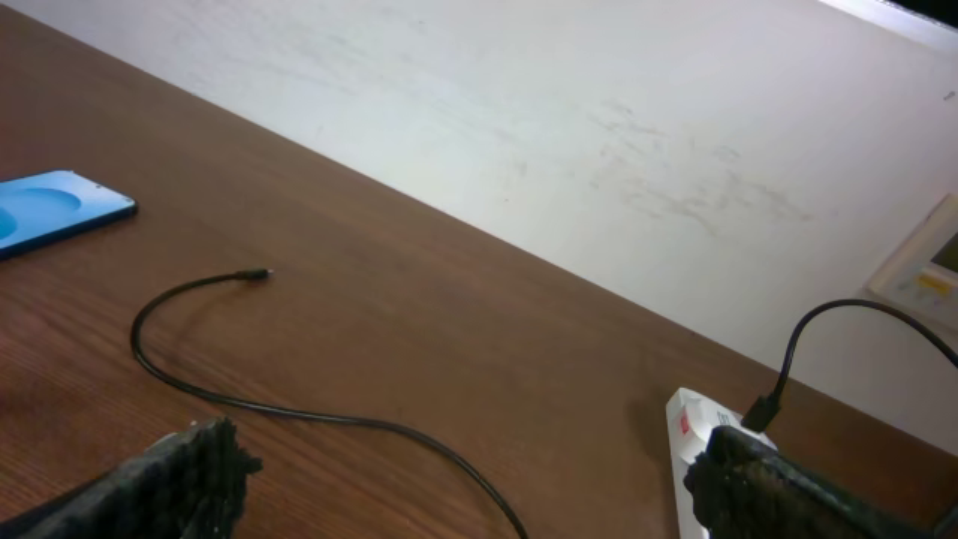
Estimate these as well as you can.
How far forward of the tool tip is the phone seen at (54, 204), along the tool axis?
0.277 m

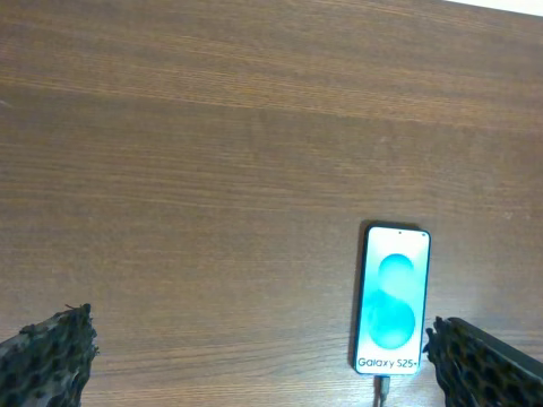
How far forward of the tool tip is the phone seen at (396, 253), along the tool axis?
0.262 m

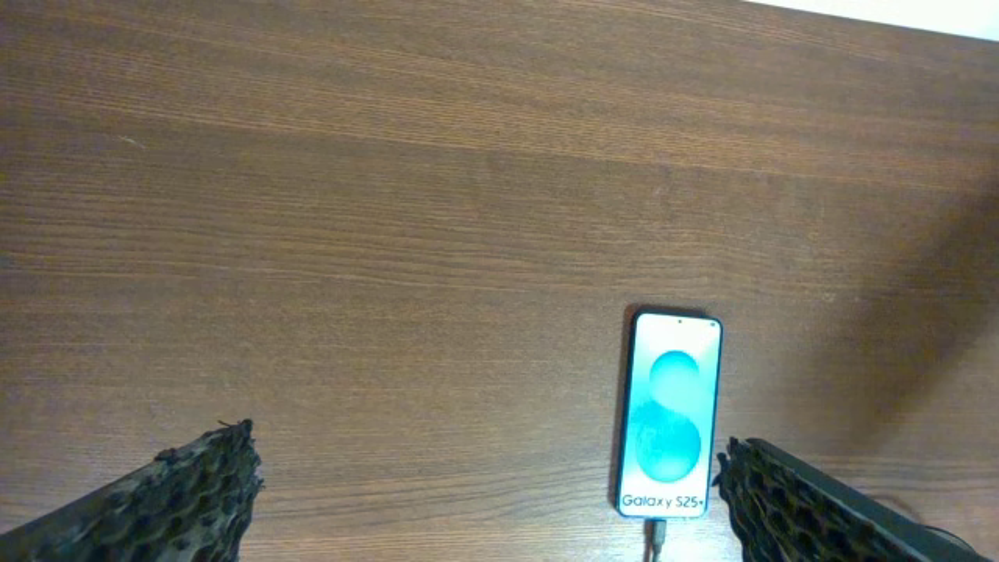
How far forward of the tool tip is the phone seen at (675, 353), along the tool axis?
0.261 m

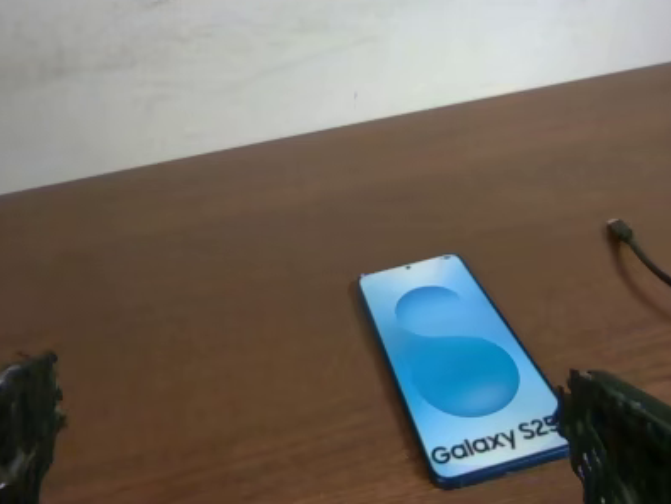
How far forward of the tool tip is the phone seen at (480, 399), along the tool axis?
0.139 m

